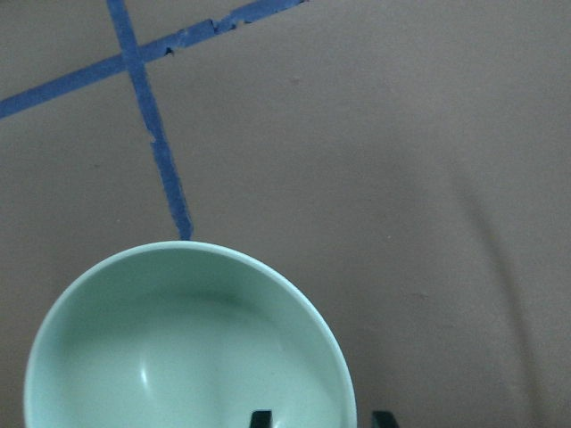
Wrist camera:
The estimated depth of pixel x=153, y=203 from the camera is 22 cm.
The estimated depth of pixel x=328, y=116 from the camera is 21 cm.
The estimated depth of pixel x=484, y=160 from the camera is 20 cm.
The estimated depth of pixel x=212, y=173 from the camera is 22 cm.
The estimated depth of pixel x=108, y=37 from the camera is 23 cm.
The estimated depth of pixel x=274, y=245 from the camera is 22 cm.
